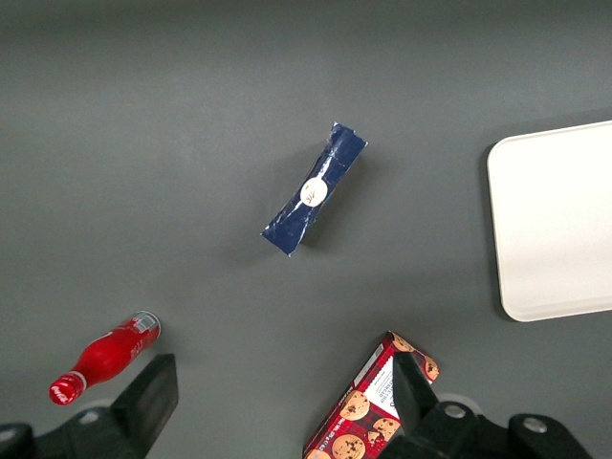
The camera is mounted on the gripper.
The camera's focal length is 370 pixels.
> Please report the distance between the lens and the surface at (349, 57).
about 0.452 meters
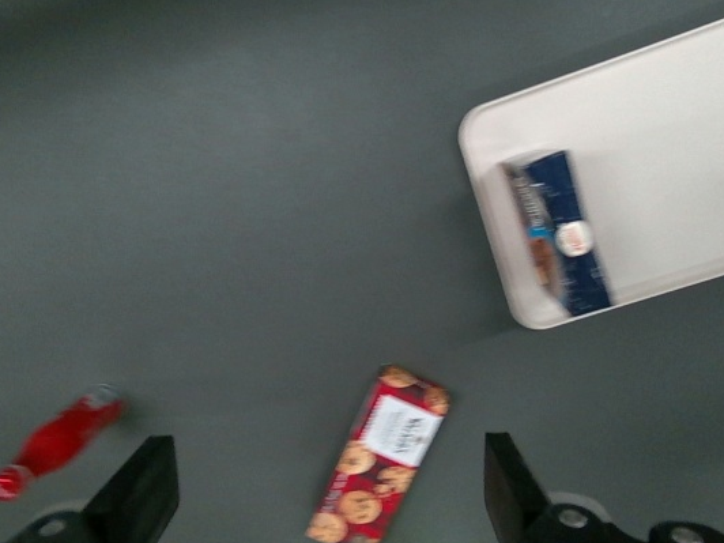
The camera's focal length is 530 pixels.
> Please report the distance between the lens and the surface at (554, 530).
about 0.099 meters
